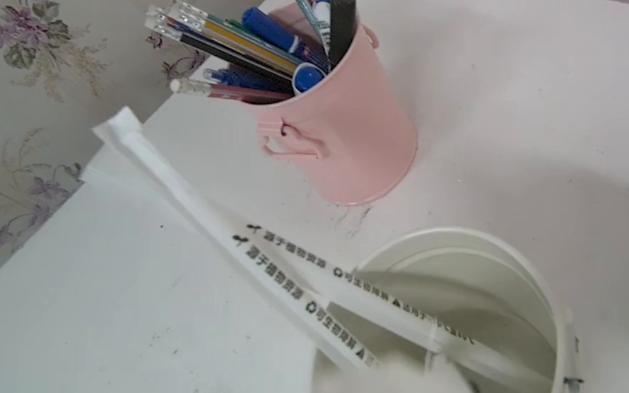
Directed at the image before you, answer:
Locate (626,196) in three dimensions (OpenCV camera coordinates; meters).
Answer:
(0.198, 0.002, 0.267)

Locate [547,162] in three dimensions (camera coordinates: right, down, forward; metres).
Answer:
(0.163, -0.021, 0.305)

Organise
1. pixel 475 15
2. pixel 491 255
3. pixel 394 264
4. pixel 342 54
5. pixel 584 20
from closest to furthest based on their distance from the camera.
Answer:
pixel 491 255, pixel 394 264, pixel 342 54, pixel 584 20, pixel 475 15

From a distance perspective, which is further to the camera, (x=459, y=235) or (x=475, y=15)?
(x=475, y=15)

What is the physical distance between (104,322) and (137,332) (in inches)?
1.44

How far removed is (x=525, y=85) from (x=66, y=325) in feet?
1.327

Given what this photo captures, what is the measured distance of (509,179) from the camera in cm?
31.4

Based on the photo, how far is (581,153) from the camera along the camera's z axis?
295 mm

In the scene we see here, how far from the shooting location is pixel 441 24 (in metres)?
0.422

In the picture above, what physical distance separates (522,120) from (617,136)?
0.069m

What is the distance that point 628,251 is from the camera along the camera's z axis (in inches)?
9.94

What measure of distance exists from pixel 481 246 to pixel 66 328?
36.9cm

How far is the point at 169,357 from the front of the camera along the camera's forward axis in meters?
0.385

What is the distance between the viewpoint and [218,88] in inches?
11.13

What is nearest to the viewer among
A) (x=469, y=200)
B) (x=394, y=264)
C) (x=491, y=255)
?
(x=491, y=255)

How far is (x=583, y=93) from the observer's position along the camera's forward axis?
315mm

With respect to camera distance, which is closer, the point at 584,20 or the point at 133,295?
the point at 584,20

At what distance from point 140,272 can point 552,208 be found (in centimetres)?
32.9

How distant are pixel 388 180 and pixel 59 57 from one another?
39.5 cm

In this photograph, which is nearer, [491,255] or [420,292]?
[491,255]

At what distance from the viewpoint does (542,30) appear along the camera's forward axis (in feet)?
1.187

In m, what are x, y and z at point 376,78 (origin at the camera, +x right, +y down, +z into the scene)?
(0.043, -0.073, 0.310)

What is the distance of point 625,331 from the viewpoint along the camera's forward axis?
23.7 cm
